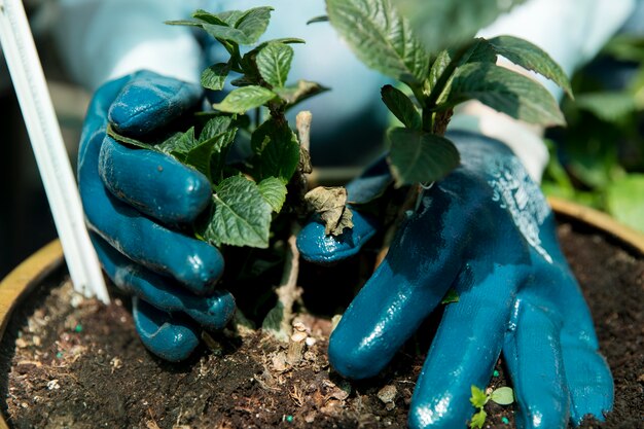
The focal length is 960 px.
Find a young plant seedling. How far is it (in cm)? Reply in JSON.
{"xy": [230, 118], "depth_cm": 41.0}
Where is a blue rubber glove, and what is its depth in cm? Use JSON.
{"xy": [490, 309], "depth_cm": 41.4}
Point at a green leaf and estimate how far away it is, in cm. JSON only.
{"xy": [504, 94], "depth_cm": 36.6}
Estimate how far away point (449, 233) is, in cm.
41.2
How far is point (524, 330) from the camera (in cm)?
41.9
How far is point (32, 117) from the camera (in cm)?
44.2
